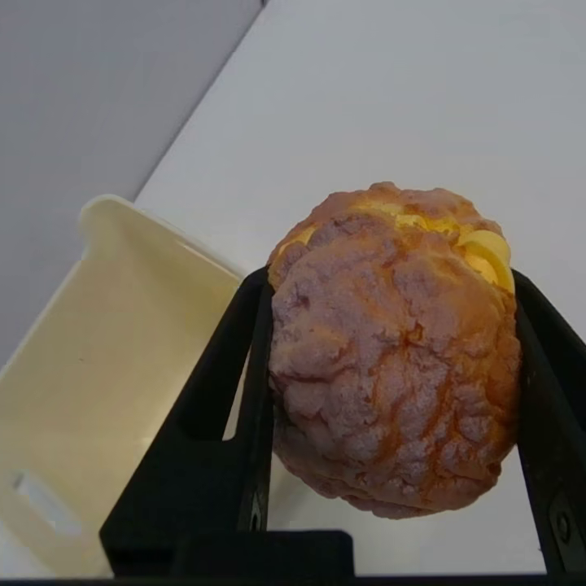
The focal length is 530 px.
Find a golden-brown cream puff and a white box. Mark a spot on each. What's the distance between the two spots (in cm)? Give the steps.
Golden-brown cream puff: at (395, 346), depth ≈ 9.6 cm
White box: at (89, 382), depth ≈ 24.9 cm
Offset across the image ≈ 13.3 cm
Depth offset = 24.9 - 9.6 = 15.3 cm
Total distance = sqrt(offset across the image^2 + depth offset^2) = sqrt(13.3^2 + 15.3^2) = 20.3 cm
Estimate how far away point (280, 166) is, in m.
0.35
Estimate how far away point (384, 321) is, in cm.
9.7
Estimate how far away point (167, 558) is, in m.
0.07
